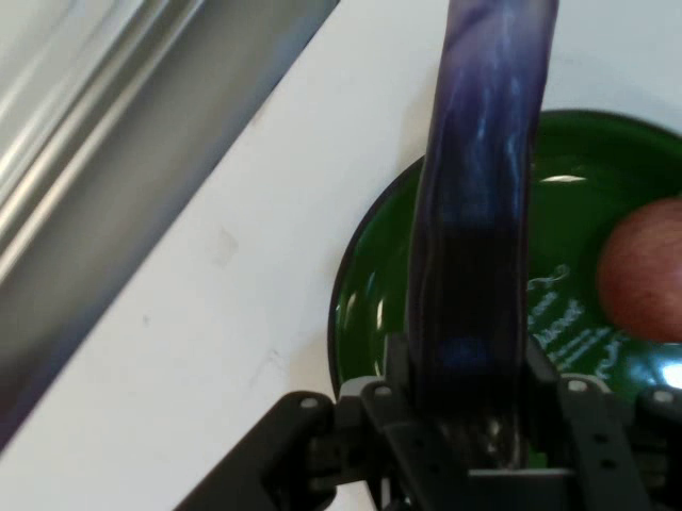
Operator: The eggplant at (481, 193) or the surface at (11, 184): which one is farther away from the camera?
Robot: the surface at (11, 184)
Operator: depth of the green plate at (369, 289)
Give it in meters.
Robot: about 0.353 m
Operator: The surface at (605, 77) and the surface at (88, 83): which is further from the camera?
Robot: the surface at (88, 83)
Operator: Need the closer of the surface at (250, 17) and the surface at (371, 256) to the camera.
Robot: the surface at (371, 256)
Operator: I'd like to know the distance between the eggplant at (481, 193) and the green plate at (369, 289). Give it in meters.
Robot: about 0.201 m
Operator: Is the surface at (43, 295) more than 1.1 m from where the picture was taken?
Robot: no
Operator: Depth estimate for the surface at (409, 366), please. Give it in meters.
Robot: about 0.163 m
